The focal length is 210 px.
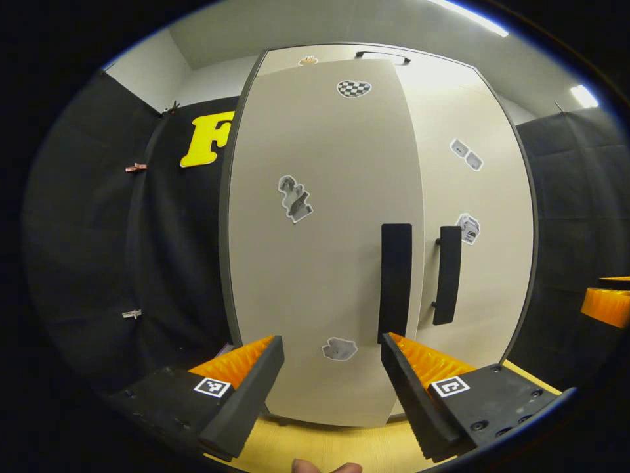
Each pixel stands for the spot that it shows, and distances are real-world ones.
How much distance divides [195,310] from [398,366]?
85.5 centimetres

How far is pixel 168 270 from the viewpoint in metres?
0.691

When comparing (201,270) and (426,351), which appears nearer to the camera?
(426,351)

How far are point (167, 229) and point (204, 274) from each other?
264mm

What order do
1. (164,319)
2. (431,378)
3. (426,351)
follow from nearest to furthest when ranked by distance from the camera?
(431,378), (426,351), (164,319)

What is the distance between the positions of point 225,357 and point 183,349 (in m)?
0.948

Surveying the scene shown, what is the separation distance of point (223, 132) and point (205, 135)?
0.294 ft

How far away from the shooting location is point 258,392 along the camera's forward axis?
0.080 meters

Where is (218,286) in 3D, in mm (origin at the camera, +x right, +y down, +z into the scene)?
(-375, 215, 726)

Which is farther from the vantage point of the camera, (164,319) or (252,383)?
(164,319)

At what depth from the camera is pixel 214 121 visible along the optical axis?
74.9cm

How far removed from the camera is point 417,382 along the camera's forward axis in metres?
0.069

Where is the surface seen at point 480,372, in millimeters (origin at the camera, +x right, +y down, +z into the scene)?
(77, 74, 55)

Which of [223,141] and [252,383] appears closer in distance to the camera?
[252,383]

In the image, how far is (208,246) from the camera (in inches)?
28.70

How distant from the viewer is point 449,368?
0.074 m

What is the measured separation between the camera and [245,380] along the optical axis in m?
0.079

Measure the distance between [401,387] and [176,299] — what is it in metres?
0.896

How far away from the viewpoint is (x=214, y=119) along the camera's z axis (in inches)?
29.52

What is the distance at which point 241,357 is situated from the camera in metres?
0.104

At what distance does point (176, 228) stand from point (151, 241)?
0.142 meters

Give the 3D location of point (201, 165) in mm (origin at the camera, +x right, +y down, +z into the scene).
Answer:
(-475, -331, 736)

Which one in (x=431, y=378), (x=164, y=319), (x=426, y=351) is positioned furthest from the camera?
(x=164, y=319)
